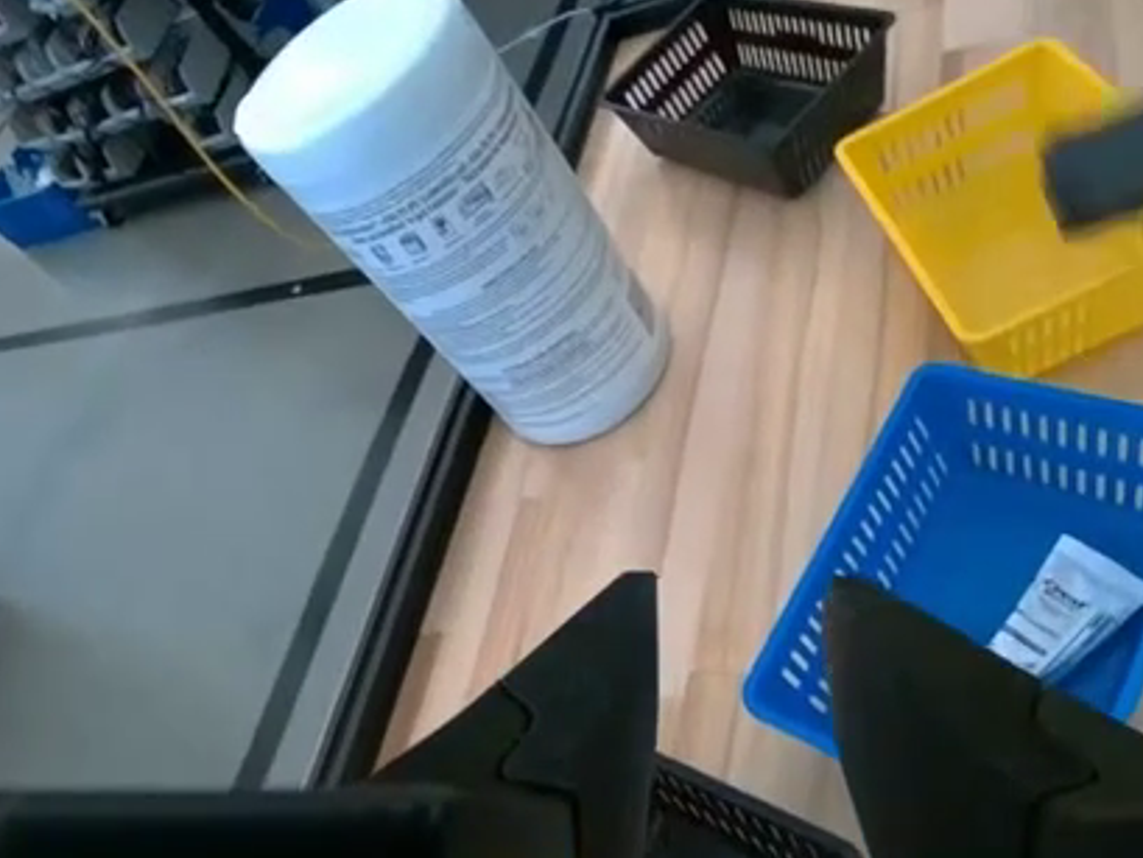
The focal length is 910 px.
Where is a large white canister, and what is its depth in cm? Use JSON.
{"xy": [459, 205], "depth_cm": 36.5}
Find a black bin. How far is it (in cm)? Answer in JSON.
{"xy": [753, 79], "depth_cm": 59.7}
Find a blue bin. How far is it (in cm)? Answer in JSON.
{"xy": [1004, 551], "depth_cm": 35.6}
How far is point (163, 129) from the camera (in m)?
2.781
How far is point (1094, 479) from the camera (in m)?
0.342
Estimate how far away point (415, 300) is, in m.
0.399
